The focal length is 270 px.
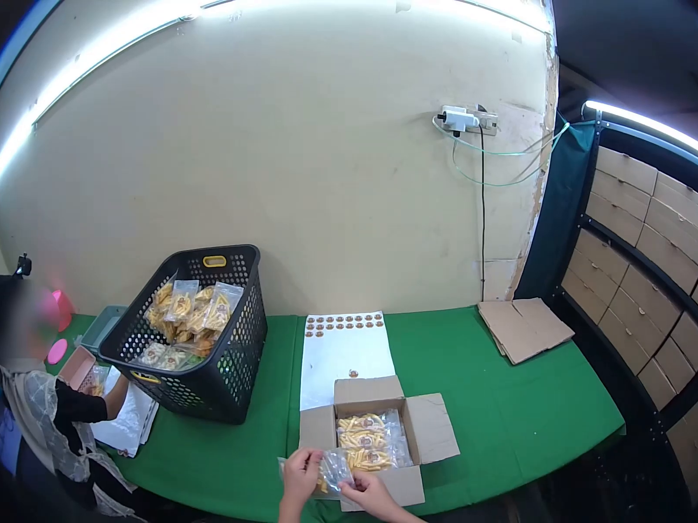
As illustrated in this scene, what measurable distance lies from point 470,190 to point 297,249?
2.064 feet

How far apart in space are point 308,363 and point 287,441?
307 millimetres

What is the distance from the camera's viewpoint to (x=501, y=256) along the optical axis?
0.99m

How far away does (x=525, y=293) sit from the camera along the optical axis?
110.6 centimetres

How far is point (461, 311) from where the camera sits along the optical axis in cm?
111.4

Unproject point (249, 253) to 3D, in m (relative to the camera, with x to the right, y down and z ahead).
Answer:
(-0.355, -0.029, 0.910)

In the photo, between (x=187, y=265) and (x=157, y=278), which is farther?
(x=187, y=265)

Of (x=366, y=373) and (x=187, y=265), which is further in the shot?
(x=187, y=265)

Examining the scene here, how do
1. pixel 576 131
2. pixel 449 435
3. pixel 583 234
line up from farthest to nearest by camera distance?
pixel 583 234 > pixel 576 131 > pixel 449 435

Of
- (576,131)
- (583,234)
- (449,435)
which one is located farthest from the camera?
(583,234)

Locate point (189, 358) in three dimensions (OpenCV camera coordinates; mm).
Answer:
(-505, 302, 693)

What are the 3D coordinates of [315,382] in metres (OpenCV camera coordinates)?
(-0.116, 0.397, 0.814)

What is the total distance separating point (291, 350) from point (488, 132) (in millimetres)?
1029

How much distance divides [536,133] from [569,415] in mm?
1043

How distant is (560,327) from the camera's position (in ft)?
2.99

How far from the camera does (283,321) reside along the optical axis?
3.522ft

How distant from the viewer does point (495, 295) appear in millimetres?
1119

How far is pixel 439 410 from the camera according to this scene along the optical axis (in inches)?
23.52

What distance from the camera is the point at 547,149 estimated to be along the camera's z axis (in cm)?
74.9

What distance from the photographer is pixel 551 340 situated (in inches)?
33.71

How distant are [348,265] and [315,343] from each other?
0.32m

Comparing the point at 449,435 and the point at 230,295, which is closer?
the point at 449,435

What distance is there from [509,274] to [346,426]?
93.6 centimetres
